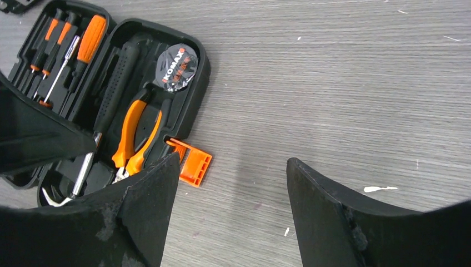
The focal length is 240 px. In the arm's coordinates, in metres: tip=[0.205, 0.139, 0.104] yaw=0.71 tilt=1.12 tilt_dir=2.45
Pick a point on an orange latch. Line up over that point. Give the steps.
Orange latch: pixel (198, 158)
Where the gripper would land: (266, 170)
Gap right in the image ≈ -0.070 m
Gap up in the image ≈ 0.013 m
Image right, in the arm's axes = (cos(yaw), sin(yaw)) = (cos(0.71), sin(0.71)) = (0.758, 0.652)
Image up, in the arm's axes = (-sin(yaw), cos(yaw)) = (-0.652, 0.758)
Move = gap right × image right + gap up × image up = -0.070 × (0.758, 0.652) + 0.013 × (-0.652, 0.758) = (-0.062, -0.036) m
Target = tip + move = (0.205, 0.139) + (-0.062, -0.036) = (0.143, 0.103) m
Length of the move = √((-0.062)² + (-0.036)²) = 0.072 m
Lined up to begin with (within 0.02 m)? 0.072 ≥ 0.02, so no
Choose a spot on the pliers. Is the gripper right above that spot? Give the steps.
Pliers: pixel (128, 159)
Where the gripper would land: (266, 170)
Gap right in the image ≈ -0.150 m
Gap up in the image ≈ 0.013 m
Image right, in the arm's axes = (cos(yaw), sin(yaw)) = (cos(0.71), sin(0.71)) = (0.758, 0.652)
Image up, in the arm's axes = (-sin(yaw), cos(yaw)) = (-0.652, 0.758)
Move = gap right × image right + gap up × image up = -0.150 × (0.758, 0.652) + 0.013 × (-0.652, 0.758) = (-0.122, -0.088) m
Target = tip + move = (0.205, 0.139) + (-0.122, -0.088) = (0.083, 0.051) m
Length of the move = √((-0.122)² + (-0.088)²) = 0.150 m
Lined up (within 0.02 m)? 0.150 ≥ 0.02, so no
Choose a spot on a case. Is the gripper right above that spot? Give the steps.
Case: pixel (75, 99)
Where the gripper would land: (266, 170)
Gap right in the image ≈ -0.235 m
Gap up in the image ≈ 0.090 m
Image right, in the arm's axes = (cos(yaw), sin(yaw)) = (cos(0.71), sin(0.71)) = (0.758, 0.652)
Image up, in the arm's axes = (-sin(yaw), cos(yaw)) = (-0.652, 0.758)
Move = gap right × image right + gap up × image up = -0.235 × (0.758, 0.652) + 0.090 × (-0.652, 0.758) = (-0.237, -0.085) m
Target = tip + move = (0.205, 0.139) + (-0.237, -0.085) = (-0.032, 0.054) m
Length of the move = √((-0.237)² + (-0.085)²) = 0.252 m
Lined up (within 0.02 m)? 0.252 ≥ 0.02, so no
